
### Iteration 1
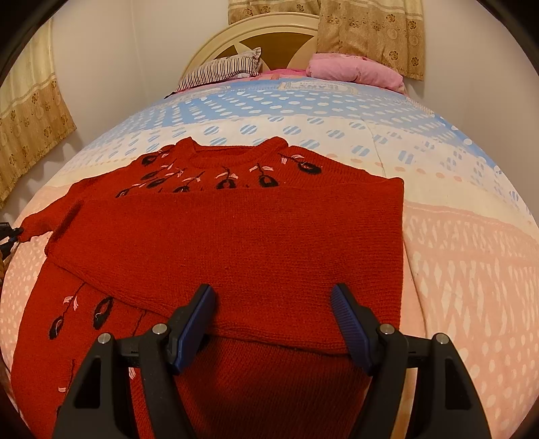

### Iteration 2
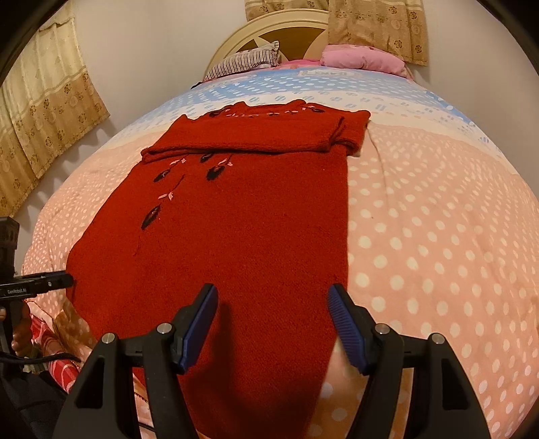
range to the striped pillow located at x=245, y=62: 120.4 centimeters.
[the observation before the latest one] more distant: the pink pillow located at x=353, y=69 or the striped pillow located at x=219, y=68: The striped pillow.
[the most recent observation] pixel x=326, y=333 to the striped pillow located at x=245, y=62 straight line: 177.3 centimeters.
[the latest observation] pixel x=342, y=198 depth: 16.5 centimeters.
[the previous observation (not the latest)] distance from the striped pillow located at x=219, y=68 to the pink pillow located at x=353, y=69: 90.2 centimeters.
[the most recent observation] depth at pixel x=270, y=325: 11.2 centimeters.
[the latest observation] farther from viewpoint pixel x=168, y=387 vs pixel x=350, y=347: Pixel x=350, y=347.
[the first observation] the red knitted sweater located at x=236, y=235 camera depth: 14.7 centimeters.
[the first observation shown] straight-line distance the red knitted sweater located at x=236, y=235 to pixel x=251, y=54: 163.6 centimeters.
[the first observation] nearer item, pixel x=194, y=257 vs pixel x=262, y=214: Pixel x=194, y=257.
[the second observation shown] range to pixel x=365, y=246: 13.7 centimeters.
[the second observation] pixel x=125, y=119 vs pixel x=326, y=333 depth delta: 129.5 centimeters.
